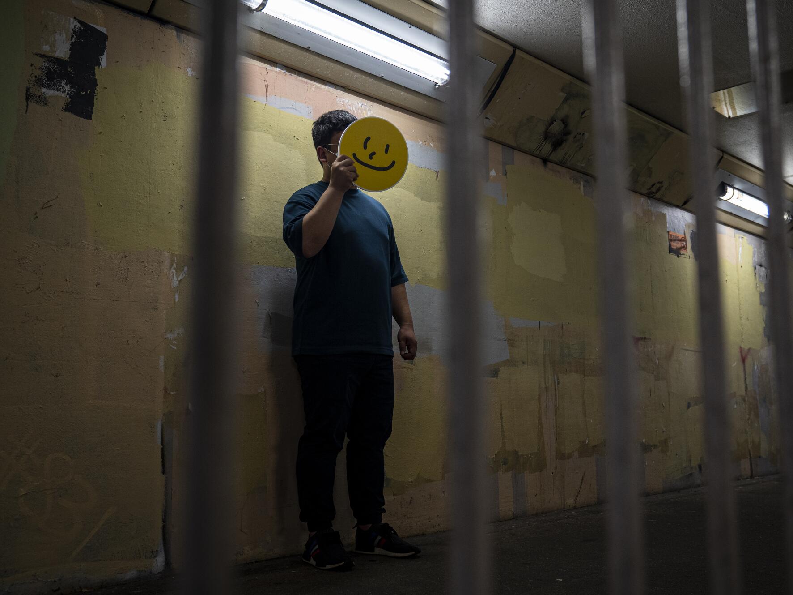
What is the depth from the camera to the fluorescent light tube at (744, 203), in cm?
401.2
